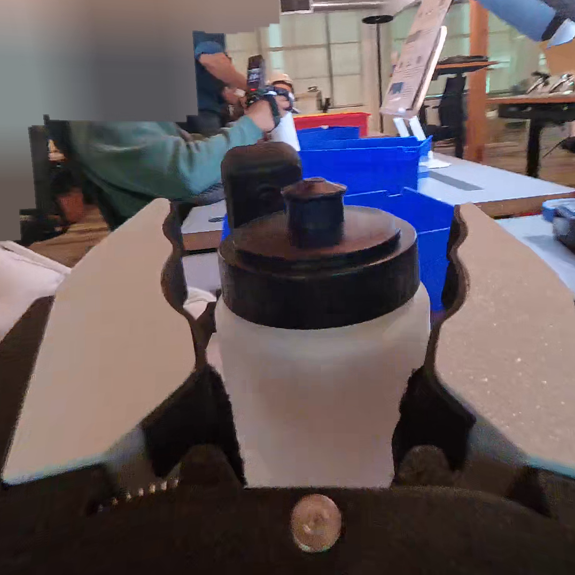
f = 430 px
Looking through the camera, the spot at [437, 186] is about 0.93 metres away.
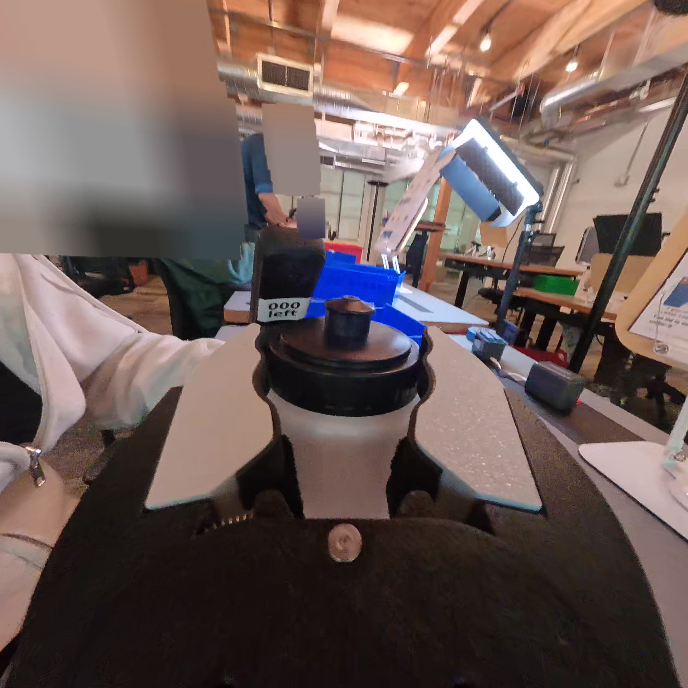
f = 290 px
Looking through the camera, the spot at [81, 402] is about 0.25 metres away.
